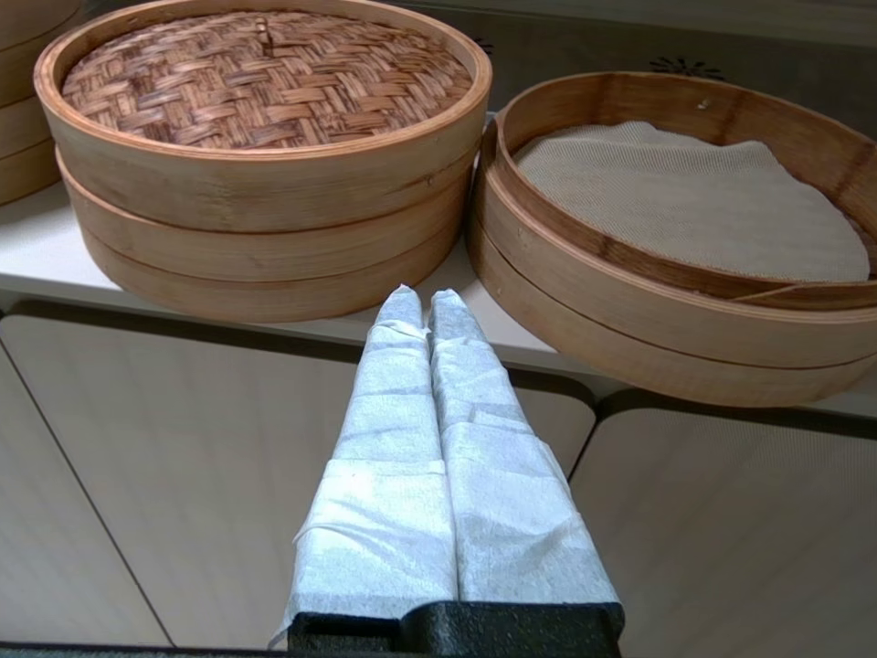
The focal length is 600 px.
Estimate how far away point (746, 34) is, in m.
0.71
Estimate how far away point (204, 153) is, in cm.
27.7
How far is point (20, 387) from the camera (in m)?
0.47
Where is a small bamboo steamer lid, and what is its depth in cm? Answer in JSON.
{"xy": [256, 190], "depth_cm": 28.4}
